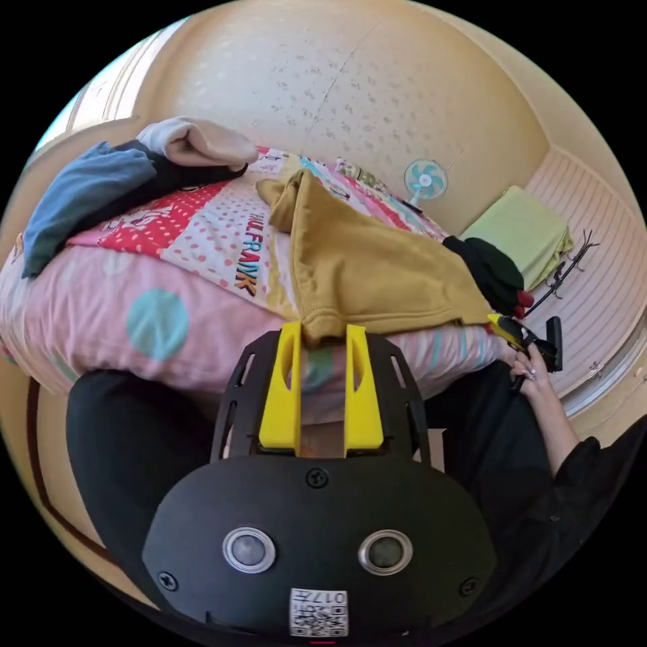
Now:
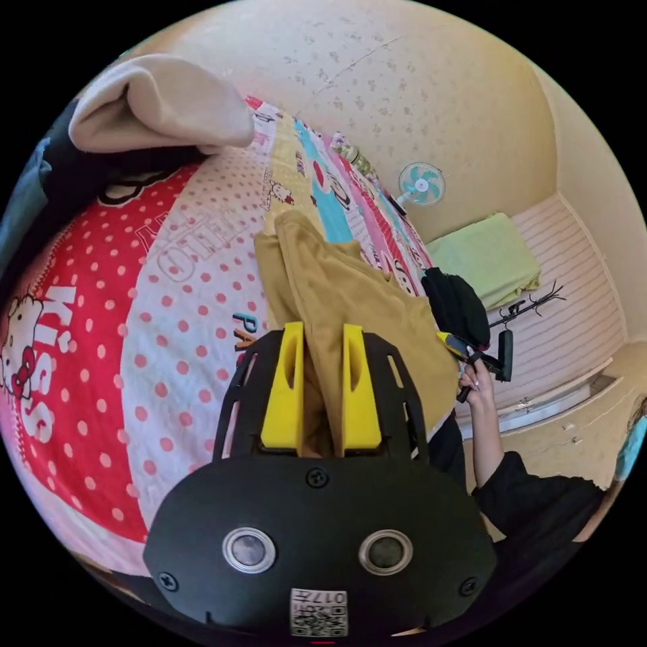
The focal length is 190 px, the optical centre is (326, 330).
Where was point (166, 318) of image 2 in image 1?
[217, 211]
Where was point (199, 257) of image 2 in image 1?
[235, 202]
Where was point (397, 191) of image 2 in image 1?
[407, 193]
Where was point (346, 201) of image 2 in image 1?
[345, 196]
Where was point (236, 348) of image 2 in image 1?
[249, 220]
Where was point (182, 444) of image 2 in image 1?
[207, 233]
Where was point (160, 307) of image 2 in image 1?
[215, 210]
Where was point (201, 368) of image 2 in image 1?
[228, 221]
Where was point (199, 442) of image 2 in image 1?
[216, 234]
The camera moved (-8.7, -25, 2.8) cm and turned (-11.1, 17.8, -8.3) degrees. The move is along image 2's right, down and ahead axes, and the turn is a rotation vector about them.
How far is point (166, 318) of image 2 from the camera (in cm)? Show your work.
In image 1: (217, 211)
Lens distortion: too large to triangulate
Depth by eye ~ 11.2 cm
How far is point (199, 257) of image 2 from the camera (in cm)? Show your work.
In image 1: (235, 202)
Lens distortion: too large to triangulate
Depth by eye ~ 14.8 cm
